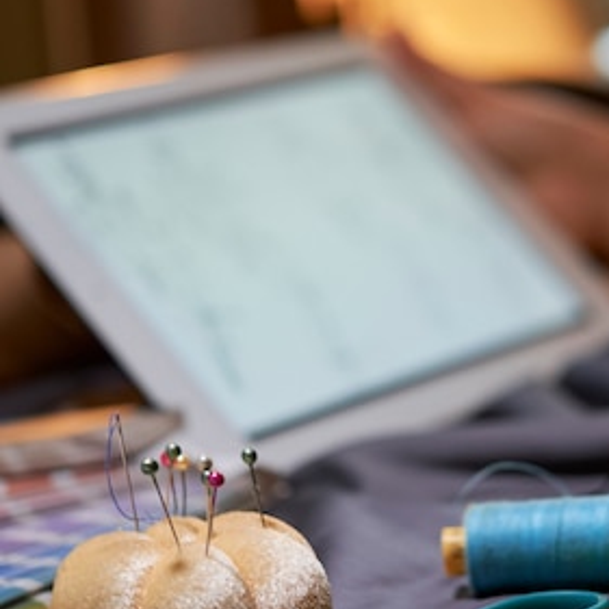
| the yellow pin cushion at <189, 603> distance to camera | 0.664 m |
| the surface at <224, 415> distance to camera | 0.929 m |
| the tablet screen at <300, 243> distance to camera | 1.049 m |
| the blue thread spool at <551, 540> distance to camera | 0.740 m |
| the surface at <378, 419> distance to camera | 0.976 m |
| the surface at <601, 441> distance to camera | 0.859 m |
